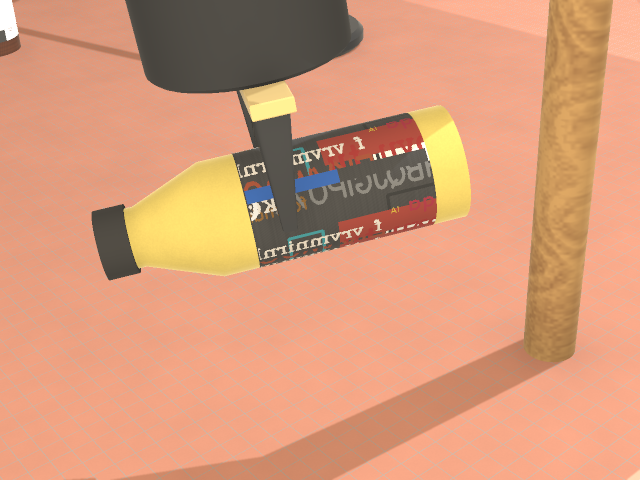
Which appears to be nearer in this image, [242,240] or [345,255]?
[242,240]

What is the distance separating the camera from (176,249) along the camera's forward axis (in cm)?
38.2

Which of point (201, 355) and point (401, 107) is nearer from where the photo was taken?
point (201, 355)

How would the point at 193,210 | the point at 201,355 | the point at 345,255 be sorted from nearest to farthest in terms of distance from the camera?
the point at 193,210 → the point at 201,355 → the point at 345,255

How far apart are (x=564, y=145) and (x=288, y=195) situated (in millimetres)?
157

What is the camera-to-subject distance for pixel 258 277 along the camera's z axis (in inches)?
23.58

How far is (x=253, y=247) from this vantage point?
382 millimetres

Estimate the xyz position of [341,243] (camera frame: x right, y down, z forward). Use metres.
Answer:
(0.009, 0.001, 0.396)

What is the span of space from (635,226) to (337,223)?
32.5 centimetres

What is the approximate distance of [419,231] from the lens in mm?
642

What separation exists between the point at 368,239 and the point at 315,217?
0.102 feet

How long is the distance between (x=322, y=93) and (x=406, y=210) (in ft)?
1.683

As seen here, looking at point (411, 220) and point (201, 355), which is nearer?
point (411, 220)

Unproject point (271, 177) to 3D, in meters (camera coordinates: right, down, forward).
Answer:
(-0.018, -0.023, 0.353)

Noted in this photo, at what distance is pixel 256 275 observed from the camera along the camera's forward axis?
0.601 metres

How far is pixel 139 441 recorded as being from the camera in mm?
467

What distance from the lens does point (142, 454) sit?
458mm

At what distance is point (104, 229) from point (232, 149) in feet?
1.326

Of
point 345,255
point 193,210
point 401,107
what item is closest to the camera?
point 193,210

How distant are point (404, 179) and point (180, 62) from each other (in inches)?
4.11

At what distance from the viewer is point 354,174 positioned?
1.250 feet

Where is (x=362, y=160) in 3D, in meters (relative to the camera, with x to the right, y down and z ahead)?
(0.017, -0.032, 0.383)

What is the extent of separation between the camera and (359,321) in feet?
1.806
